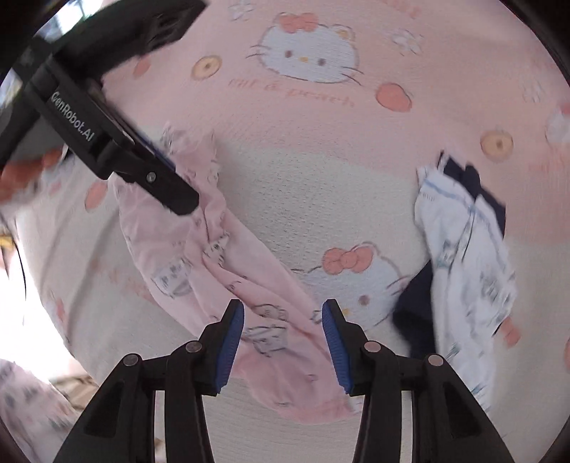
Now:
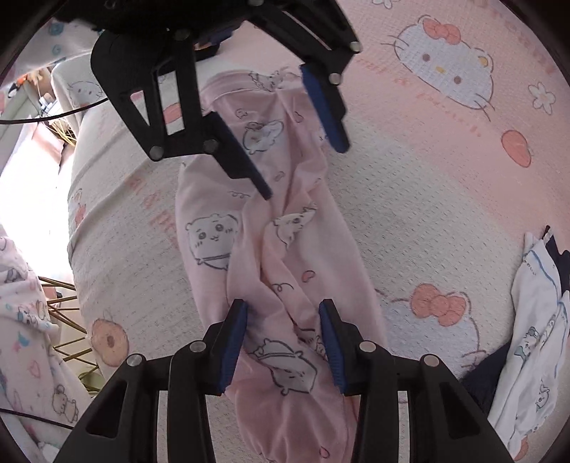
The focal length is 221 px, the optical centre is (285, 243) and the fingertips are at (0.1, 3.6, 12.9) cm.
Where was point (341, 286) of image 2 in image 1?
[266, 276]
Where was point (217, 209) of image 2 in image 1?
[167, 258]
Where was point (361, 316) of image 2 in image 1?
[287, 291]
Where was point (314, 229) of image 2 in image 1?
[233, 248]
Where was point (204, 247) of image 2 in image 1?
[170, 285]
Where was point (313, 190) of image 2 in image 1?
[222, 221]
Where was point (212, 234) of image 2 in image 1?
[171, 275]
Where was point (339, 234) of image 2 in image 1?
[253, 243]
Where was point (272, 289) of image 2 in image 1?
[228, 289]
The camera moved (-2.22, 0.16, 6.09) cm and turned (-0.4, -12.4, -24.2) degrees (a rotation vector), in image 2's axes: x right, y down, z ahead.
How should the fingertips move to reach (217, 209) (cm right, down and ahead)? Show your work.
Same point in image 1: (167, 258)
Lens distortion: too large to triangulate
Estimated depth ≈ 14.2 cm
Right of the camera ≈ -4.6 cm
Down from the camera ≈ -2.3 cm
Offset = (right, down, depth) − fingertips = (-4.6, -2.3, 14.2) − (0.1, 3.6, 12.9) = (-4.7, -5.9, 1.3) cm
Would the fingertips close on that exact spot? no
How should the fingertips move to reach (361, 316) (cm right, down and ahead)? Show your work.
Same point in image 1: (287, 291)
Lens distortion: too large to triangulate
Estimated depth ≈ 12.4 cm
Right of the camera ≈ 4.6 cm
Down from the camera ≈ 4.5 cm
Offset = (right, down, depth) − fingertips = (4.6, 4.5, 12.4) − (0.1, 3.6, 12.9) = (4.5, 0.9, -0.5) cm
Would the fingertips close on that exact spot? maybe
